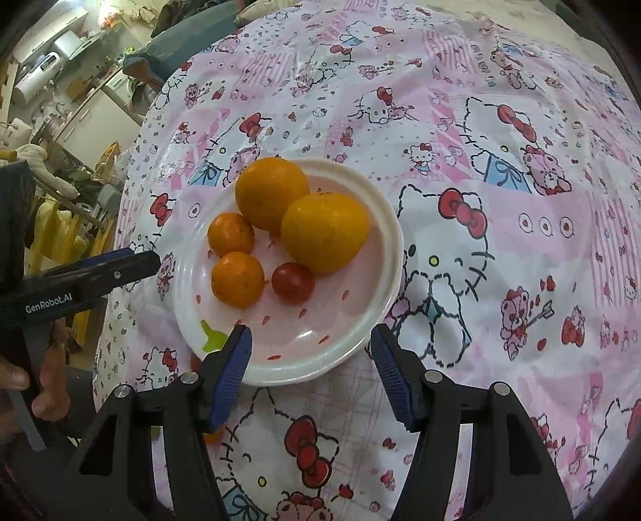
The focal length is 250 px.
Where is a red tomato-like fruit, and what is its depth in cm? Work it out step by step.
Location: (292, 281)
Edge pixels: (275, 269), (310, 295)
Span in the image = √((310 − 275)² + (295 − 269)²) = 44 px
True span ≈ 3.2 cm
Distance from the camera = focal length × true span ÷ span in the image = 250 × 3.2 ÷ 44 = 18.2 cm
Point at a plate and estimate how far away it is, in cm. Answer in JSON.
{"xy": [299, 342], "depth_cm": 17.4}
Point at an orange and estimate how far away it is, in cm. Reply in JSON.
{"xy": [265, 188], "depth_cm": 18.3}
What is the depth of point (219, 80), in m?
0.336
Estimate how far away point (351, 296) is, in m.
0.178
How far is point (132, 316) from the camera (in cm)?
23.3
